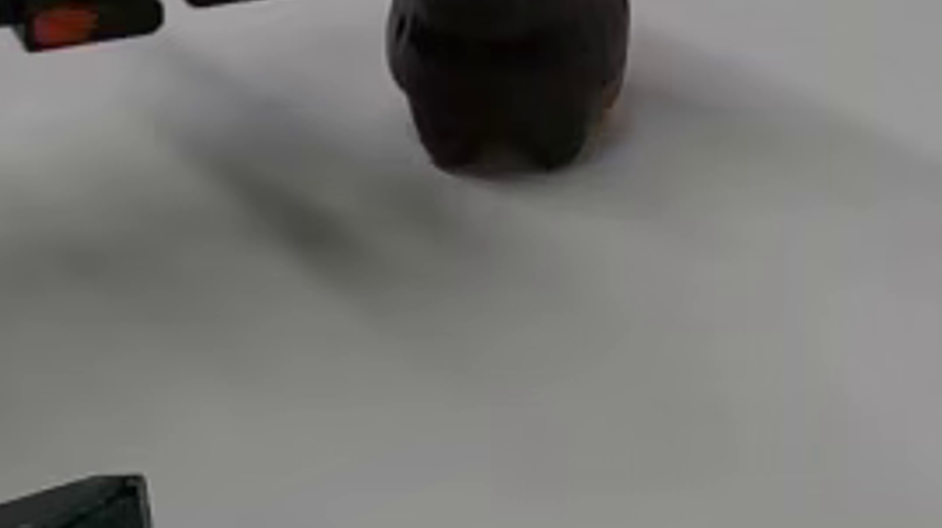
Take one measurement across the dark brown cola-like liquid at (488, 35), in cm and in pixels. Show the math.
True size ≈ 5.7 cm
Opposite edges: (389, 42), (630, 26)
Size in pixels = √((630 - 389)² + (42 - 26)²) = 242 px
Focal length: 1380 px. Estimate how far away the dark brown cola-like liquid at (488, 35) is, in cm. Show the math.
Depth = focal length × true size / size in pixels = 1380 × 5.7 / 242 = 32.5 cm
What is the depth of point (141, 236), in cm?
32.8
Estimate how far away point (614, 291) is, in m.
0.304
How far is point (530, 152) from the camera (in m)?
0.332
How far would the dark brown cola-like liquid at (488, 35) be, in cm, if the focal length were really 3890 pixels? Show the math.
Depth = focal length × true size / size in pixels = 3890 × 5.7 / 242 = 91.6 cm
